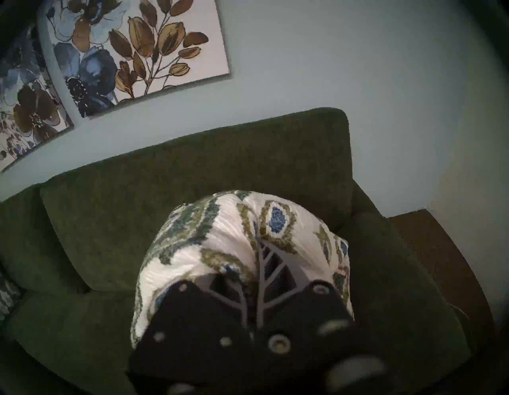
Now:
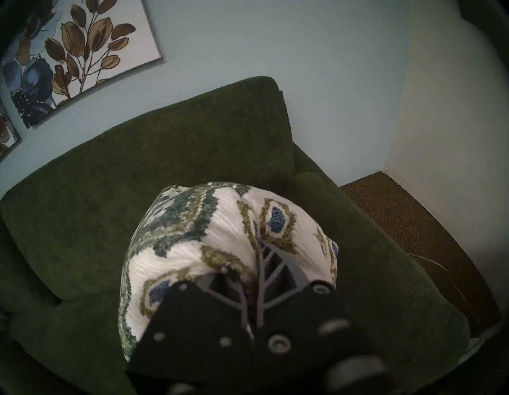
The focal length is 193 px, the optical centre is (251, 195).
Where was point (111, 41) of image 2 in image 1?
[182, 48]
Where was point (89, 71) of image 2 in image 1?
[156, 75]
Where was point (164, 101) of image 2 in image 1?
[226, 116]
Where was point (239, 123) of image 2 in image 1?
[306, 153]
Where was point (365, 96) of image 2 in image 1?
[421, 132]
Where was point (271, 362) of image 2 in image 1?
on the gripper
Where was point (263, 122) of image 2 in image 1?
[329, 155]
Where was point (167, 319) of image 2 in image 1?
on the gripper
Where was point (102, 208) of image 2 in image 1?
[158, 214]
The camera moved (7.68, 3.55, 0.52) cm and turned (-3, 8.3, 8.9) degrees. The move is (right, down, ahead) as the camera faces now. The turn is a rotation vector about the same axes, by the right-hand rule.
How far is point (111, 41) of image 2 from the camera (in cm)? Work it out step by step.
In image 1: (182, 48)
Lens distortion: too large to triangulate
Depth ≈ 48.8 cm
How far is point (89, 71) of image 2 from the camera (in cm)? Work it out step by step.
In image 1: (156, 75)
Lens distortion: too large to triangulate
Depth ≈ 52.3 cm
